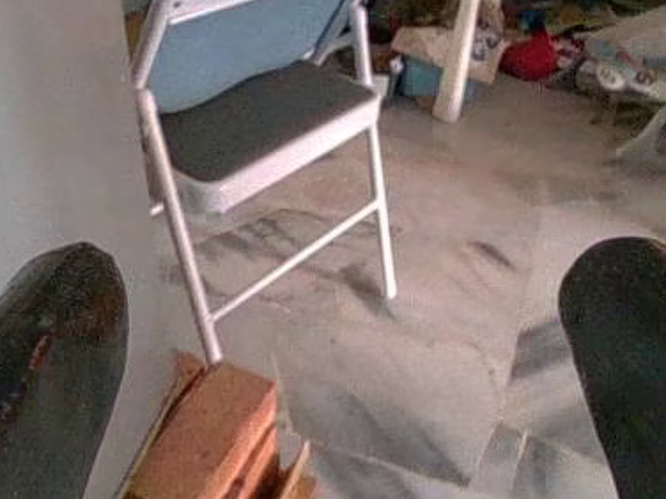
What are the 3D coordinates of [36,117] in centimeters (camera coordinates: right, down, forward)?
(-18.9, -8.4, 44.6)

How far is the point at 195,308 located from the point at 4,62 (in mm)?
504

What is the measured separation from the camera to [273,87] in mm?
1000

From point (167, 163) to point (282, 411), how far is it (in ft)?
1.34

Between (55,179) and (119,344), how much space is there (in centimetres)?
42.0

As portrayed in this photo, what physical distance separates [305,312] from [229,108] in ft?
1.28

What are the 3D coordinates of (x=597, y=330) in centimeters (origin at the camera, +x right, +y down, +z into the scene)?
(3.5, 1.1, 9.7)

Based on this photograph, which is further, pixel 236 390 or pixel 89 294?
pixel 236 390

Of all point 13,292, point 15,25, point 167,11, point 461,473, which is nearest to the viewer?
point 13,292

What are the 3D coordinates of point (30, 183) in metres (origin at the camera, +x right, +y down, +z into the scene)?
(-0.195, -0.043, 0.452)

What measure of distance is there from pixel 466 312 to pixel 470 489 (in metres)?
0.35

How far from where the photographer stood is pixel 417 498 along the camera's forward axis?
93.2cm

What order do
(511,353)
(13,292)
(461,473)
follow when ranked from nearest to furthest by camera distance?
1. (13,292)
2. (461,473)
3. (511,353)

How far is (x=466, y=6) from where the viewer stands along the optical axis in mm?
1641

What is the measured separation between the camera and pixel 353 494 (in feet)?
3.04

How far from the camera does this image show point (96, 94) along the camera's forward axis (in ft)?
1.70

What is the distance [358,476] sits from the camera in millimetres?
949

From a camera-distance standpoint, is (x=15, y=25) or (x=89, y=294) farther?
(x=15, y=25)

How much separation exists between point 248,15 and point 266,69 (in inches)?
7.24

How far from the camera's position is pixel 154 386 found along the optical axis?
724 mm

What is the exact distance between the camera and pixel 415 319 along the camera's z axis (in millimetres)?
1197

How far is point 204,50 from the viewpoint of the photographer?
2.718 feet

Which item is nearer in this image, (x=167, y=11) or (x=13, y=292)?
(x=13, y=292)
